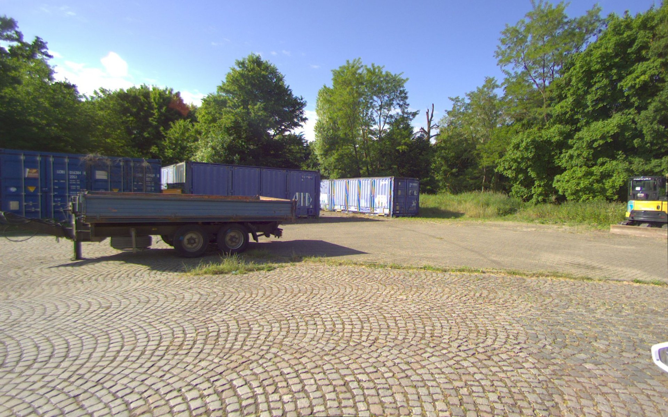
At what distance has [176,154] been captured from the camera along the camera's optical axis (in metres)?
34.0

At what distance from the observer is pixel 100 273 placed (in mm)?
6173

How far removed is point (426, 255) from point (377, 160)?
31.5m

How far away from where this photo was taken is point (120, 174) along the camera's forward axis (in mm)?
13347

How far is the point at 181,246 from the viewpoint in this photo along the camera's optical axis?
25.6 ft

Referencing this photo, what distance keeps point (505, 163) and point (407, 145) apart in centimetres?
1167

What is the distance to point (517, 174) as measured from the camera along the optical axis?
98.3 feet

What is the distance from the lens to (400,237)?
38.5ft

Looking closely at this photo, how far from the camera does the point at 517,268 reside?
7294 mm

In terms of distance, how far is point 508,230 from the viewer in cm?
1456

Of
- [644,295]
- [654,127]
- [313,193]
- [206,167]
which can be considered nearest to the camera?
[644,295]

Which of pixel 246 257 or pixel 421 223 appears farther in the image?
pixel 421 223

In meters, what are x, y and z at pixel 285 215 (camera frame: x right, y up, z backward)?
(-1.36, -0.11, -9.15)

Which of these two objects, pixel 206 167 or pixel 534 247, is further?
pixel 206 167

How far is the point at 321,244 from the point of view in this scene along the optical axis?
10001mm

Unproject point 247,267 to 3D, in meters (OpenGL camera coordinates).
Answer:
(-1.79, -1.09, -6.85)

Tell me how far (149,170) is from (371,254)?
10298 millimetres

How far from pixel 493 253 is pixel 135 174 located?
13279 mm

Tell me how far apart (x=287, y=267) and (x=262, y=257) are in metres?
1.26

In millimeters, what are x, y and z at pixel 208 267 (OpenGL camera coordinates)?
(-2446, -1036, -6566)

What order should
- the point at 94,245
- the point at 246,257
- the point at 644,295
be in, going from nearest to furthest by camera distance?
the point at 644,295, the point at 246,257, the point at 94,245

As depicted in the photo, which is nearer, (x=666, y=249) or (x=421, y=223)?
(x=666, y=249)

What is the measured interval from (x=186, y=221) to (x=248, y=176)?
337 inches
